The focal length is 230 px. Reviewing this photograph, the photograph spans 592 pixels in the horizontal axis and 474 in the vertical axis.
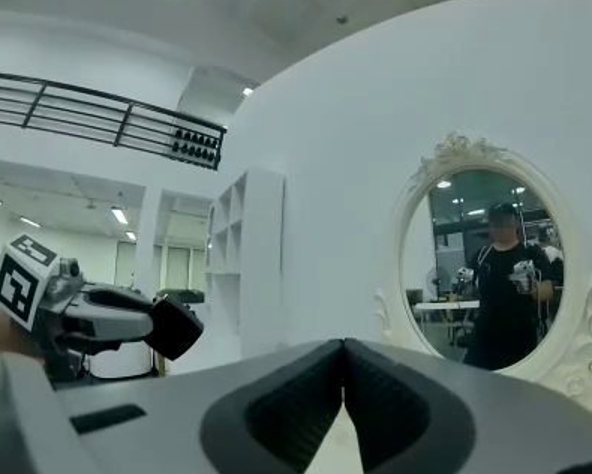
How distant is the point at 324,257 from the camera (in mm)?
1030

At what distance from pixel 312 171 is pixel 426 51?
79.3 centimetres

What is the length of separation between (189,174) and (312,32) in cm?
350.9

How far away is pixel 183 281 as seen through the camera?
18.483 feet

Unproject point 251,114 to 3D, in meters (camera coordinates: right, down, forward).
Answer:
(-0.577, -1.439, 2.542)

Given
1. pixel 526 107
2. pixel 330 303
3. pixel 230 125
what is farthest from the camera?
pixel 230 125

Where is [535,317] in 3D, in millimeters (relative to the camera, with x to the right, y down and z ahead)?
(553, 203, 336)

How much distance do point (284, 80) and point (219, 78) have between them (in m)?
3.23

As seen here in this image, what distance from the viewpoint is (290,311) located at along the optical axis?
1.23 m

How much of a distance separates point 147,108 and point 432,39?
4.38 m

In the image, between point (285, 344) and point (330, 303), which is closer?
point (330, 303)

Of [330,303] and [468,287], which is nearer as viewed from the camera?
[468,287]

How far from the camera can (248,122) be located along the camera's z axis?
8.445 ft

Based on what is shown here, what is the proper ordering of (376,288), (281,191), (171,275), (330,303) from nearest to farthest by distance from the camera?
(376,288) → (330,303) → (281,191) → (171,275)

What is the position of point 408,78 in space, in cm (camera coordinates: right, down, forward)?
(42.2, -64.1, 71.5)

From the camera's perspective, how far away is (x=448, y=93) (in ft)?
1.85

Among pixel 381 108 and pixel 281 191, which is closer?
pixel 381 108

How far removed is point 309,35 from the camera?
3.57m

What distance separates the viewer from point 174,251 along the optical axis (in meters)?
5.67

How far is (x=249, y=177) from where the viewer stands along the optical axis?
1363mm

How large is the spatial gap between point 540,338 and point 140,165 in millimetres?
3948

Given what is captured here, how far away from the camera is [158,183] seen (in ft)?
9.85

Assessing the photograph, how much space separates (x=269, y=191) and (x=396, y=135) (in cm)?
86.6
